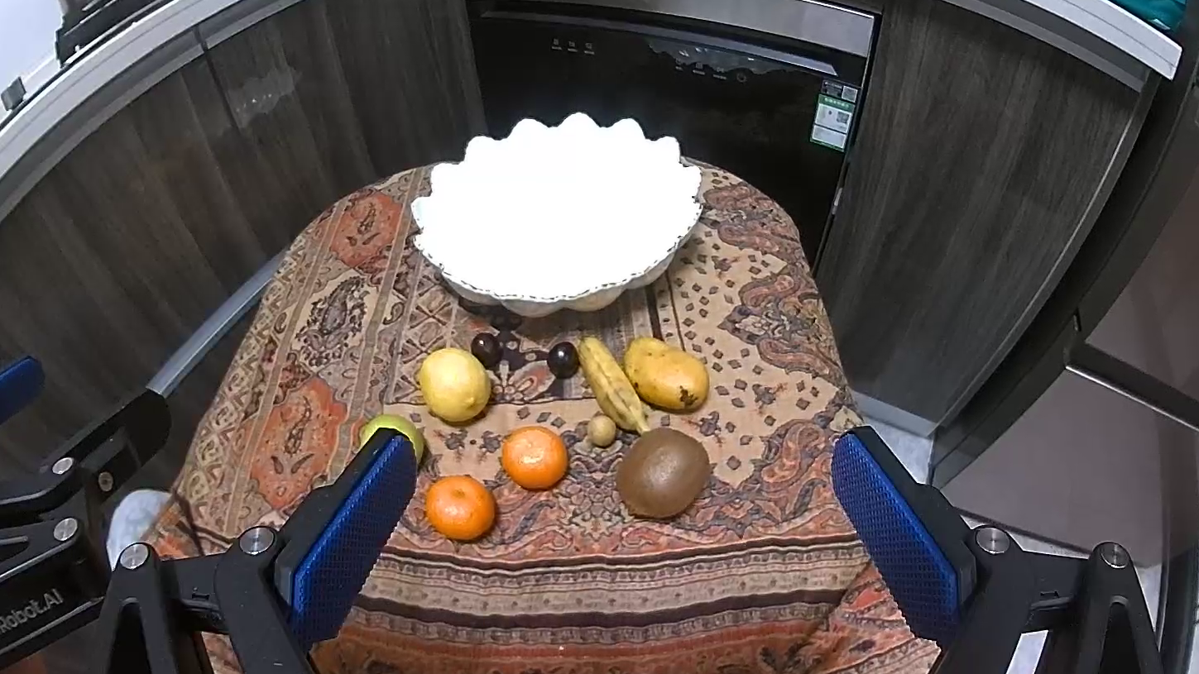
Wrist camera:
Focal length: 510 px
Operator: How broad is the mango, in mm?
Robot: 49 mm
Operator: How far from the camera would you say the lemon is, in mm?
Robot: 362 mm
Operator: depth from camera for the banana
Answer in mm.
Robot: 383 mm
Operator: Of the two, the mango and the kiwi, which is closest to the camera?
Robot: the kiwi
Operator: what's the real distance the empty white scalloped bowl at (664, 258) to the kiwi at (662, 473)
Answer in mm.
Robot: 178 mm
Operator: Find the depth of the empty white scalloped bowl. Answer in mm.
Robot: 419 mm
